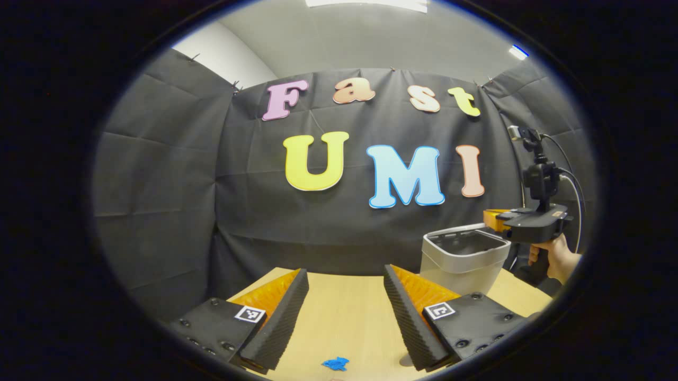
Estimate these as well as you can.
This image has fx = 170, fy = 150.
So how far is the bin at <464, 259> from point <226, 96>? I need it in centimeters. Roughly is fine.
159 centimeters
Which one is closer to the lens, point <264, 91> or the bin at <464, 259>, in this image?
The bin at <464, 259>
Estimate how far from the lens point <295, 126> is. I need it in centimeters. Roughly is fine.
82 centimeters
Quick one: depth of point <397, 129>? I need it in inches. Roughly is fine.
29 inches
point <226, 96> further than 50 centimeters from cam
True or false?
True
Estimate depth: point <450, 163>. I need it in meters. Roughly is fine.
0.66 meters
